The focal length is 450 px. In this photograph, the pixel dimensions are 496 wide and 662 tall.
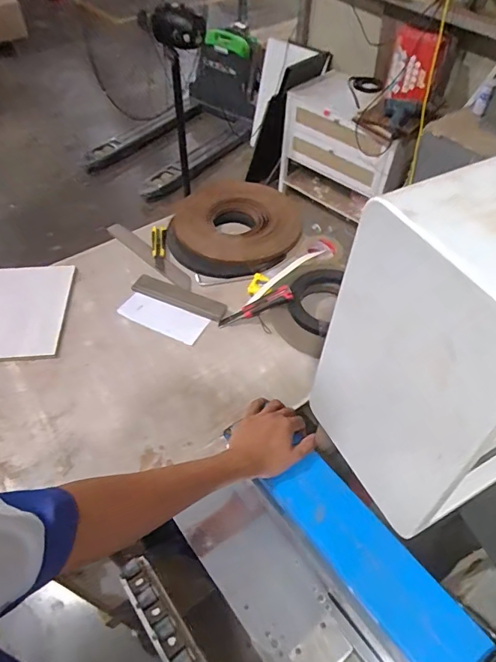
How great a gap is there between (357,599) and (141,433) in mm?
469

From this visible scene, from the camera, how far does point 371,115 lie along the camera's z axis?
214.7cm

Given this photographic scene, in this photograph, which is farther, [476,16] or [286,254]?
[476,16]

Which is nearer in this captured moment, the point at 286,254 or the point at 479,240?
the point at 479,240

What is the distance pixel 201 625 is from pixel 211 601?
6.7 cm

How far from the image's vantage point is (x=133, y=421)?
89.1cm

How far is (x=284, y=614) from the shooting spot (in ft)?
2.208

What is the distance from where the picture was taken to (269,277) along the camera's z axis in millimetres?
1112

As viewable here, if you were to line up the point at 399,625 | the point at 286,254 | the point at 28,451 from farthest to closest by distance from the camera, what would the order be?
1. the point at 286,254
2. the point at 28,451
3. the point at 399,625

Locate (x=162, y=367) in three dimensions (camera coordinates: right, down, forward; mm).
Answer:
(-188, 80, 983)

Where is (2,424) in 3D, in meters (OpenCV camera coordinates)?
(-0.479, 0.182, 0.875)

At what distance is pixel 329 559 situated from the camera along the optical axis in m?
0.669

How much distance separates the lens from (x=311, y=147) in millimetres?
2587

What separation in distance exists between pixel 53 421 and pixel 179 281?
0.441m

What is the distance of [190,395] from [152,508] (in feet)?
1.251

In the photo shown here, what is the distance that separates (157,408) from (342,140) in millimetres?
2055

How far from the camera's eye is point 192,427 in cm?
89.7

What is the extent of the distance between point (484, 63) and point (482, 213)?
2464mm

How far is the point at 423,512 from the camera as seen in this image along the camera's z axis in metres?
0.433

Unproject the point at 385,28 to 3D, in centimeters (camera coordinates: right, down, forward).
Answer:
(73.3, -161.2, 237.3)

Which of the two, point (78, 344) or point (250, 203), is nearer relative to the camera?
point (78, 344)

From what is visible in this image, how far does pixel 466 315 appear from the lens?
29.6 cm

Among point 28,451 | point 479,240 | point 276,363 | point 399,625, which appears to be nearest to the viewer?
point 479,240
